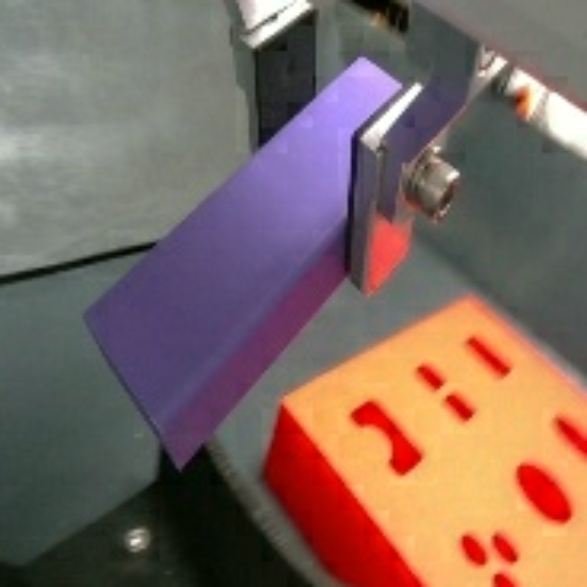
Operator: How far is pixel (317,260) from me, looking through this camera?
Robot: About 12.2 cm
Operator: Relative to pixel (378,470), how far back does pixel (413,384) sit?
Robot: About 6.1 cm
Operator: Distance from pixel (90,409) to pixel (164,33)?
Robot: About 29.1 cm
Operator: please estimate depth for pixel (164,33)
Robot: About 47.3 cm
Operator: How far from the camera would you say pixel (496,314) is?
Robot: About 54.1 cm
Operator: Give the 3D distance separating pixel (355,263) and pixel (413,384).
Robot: About 21.5 cm
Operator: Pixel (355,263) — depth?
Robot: About 13.0 cm
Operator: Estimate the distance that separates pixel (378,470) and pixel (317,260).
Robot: About 17.0 cm
